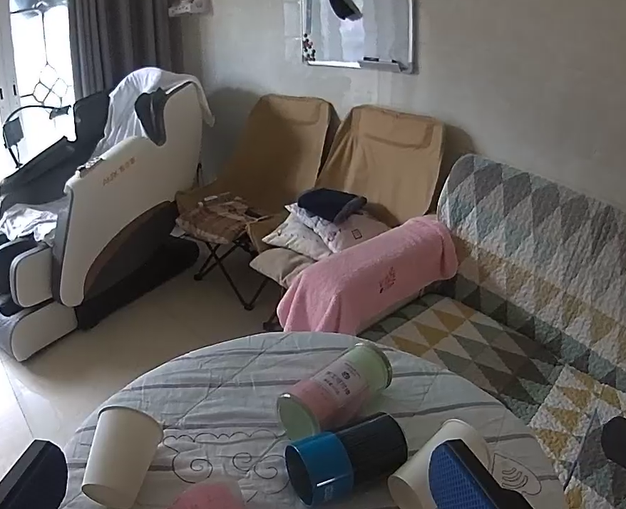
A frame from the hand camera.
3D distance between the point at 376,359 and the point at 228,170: 1.92 meters
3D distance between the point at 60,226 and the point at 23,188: 0.59 meters
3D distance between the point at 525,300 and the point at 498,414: 0.88 meters
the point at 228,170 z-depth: 2.26 meters
